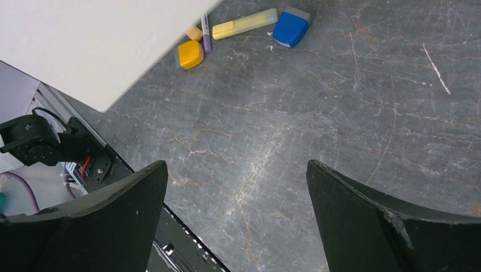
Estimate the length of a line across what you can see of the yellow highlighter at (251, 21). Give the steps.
Actual size ≈ 11.6 cm
Opposite edges: (212, 34), (277, 14)
Apparent size = sqrt((277 - 212)^2 + (34 - 14)^2) = 68 px
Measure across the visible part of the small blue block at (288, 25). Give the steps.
Actual size ≈ 4.5 cm
Opposite edges: (278, 20), (304, 33)
Apparent size = sqrt((304 - 278)^2 + (33 - 20)^2) = 29 px
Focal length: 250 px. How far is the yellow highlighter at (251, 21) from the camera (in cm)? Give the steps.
Depth = focal length * actual size / apparent size = 250 * 11.6 / 68 = 42.6 cm
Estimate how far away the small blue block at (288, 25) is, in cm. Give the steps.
Depth = focal length * actual size / apparent size = 250 * 4.5 / 29 = 38.8 cm
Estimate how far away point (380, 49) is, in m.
0.324
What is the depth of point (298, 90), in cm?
36.7
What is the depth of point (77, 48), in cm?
25.2
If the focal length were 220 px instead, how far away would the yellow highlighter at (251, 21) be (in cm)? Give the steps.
Depth = focal length * actual size / apparent size = 220 * 11.6 / 68 = 37.5 cm
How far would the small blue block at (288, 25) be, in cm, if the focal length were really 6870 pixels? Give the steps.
Depth = focal length * actual size / apparent size = 6870 * 4.5 / 29 = 1066.0 cm
